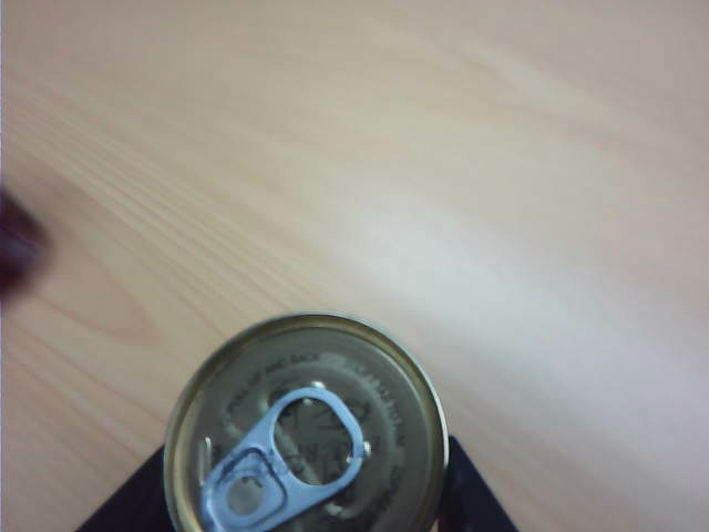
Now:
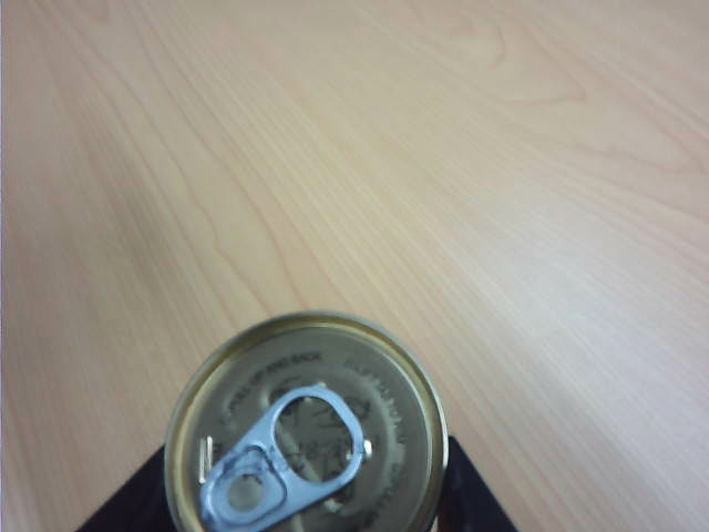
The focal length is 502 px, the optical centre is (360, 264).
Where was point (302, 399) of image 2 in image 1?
moved
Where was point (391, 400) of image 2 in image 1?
moved
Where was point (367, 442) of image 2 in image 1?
moved
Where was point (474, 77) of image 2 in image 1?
out of view
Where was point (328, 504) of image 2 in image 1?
moved
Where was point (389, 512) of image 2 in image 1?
moved
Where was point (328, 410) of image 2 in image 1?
moved
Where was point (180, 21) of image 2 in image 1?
out of view
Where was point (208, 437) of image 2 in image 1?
moved
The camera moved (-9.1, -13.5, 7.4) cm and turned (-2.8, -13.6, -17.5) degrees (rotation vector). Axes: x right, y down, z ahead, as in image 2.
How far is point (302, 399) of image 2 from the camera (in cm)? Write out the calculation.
In image 1: it moved, so can't triangulate
Depth by eye ≈ 10.0 cm
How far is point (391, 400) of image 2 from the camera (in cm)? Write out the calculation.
In image 1: it moved, so can't triangulate
Depth by eye ≈ 10.0 cm
